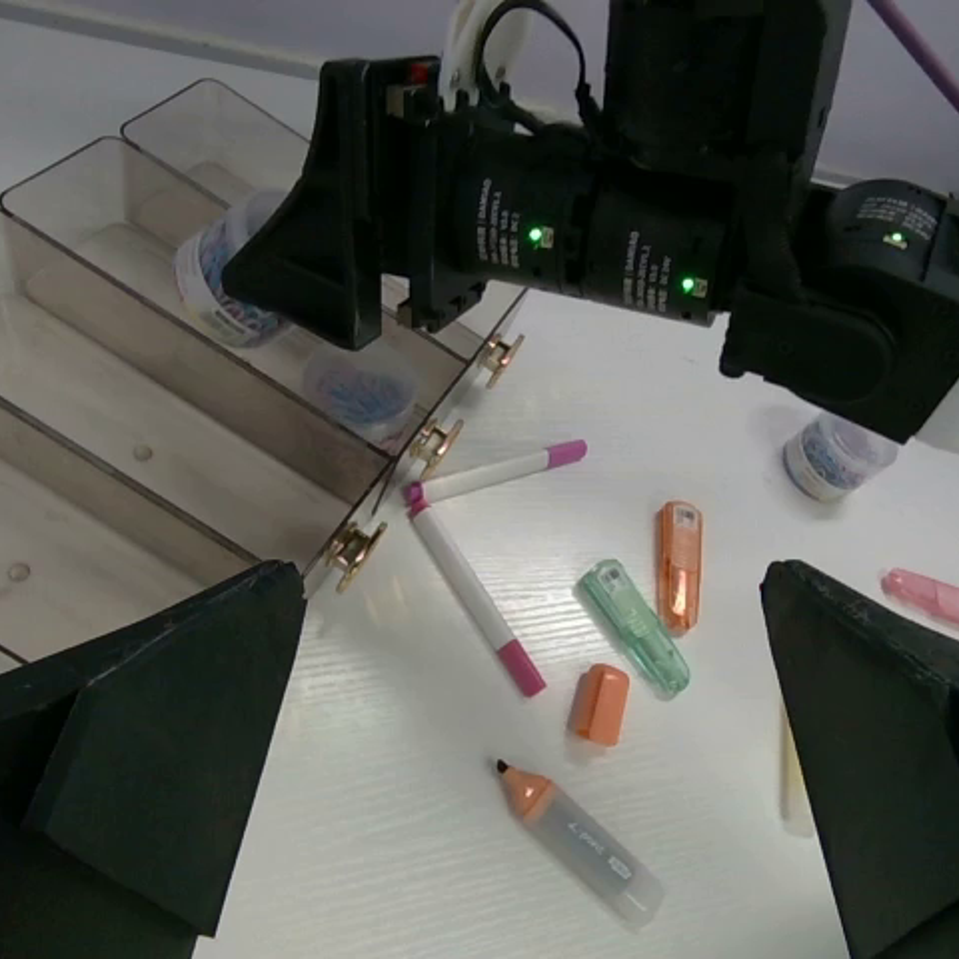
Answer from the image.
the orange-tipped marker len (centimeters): 11
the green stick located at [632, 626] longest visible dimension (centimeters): 9
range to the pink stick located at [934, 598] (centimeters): 55
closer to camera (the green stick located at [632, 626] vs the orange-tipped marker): orange-tipped marker
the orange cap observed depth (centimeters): 41
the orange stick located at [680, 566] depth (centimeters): 48
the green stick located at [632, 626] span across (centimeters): 3
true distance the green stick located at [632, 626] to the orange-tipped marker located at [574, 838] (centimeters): 12
